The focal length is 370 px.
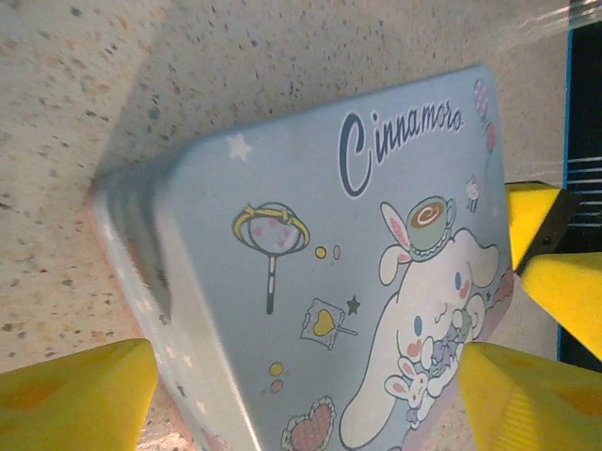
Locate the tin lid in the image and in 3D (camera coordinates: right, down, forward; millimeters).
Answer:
[310,282], at (3, 15, 97)

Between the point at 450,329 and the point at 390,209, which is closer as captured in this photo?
the point at 390,209

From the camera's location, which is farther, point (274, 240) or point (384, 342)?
point (384, 342)

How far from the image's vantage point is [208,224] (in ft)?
0.250

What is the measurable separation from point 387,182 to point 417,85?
3.8 centimetres

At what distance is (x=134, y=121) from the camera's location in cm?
13.6

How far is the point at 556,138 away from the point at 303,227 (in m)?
0.603

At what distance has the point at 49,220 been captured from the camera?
0.118 meters

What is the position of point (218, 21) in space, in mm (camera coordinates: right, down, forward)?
(-36, -89, 158)

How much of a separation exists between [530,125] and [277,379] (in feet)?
1.638

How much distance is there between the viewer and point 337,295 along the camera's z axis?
104 mm

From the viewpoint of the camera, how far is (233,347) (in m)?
0.082

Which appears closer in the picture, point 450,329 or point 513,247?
point 450,329

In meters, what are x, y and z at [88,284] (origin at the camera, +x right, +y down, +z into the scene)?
(-0.074, 0.021, 0.126)

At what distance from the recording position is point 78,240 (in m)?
0.124

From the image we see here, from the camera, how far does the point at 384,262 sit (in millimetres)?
119

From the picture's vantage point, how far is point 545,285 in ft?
0.450

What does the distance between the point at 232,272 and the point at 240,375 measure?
0.95 inches
